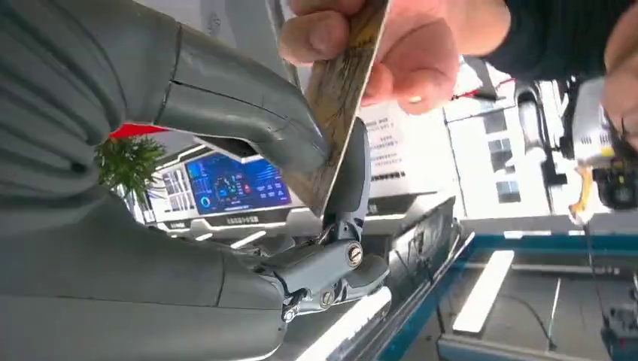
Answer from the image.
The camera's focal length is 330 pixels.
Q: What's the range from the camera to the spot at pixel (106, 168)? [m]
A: 2.516 m, roughly.
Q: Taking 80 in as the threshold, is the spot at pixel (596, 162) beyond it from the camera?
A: No
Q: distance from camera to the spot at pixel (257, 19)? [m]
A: Somewhere near 1.255 m.
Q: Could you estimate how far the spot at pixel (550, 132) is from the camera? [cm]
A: Looks like 154.2 cm.
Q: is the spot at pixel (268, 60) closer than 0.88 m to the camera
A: No
